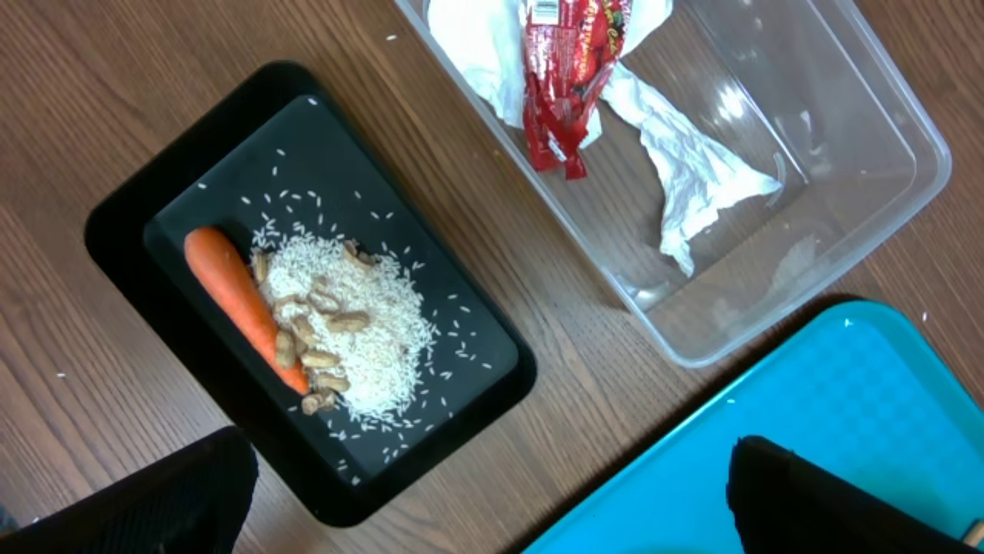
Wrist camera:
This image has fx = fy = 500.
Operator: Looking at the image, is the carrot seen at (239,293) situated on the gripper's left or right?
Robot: left
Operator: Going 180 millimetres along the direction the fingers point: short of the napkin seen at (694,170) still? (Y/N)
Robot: Y
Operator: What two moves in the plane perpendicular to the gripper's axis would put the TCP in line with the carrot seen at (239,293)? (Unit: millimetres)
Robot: left: 176 millimetres, then down: 87 millimetres
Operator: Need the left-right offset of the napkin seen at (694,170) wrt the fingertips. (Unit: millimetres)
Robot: right: 134 millimetres
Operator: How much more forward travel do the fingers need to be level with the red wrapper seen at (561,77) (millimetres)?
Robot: roughly 269 millimetres
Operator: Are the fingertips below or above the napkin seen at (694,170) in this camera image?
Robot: below
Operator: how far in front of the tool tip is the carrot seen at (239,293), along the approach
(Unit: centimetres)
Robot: roughly 23.2 centimetres
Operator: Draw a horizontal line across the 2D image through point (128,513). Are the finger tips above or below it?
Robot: above
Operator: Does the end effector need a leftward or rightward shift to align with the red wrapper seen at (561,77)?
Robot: right
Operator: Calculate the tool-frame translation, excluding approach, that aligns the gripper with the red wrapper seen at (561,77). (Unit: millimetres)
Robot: right: 43 millimetres, then up: 48 millimetres
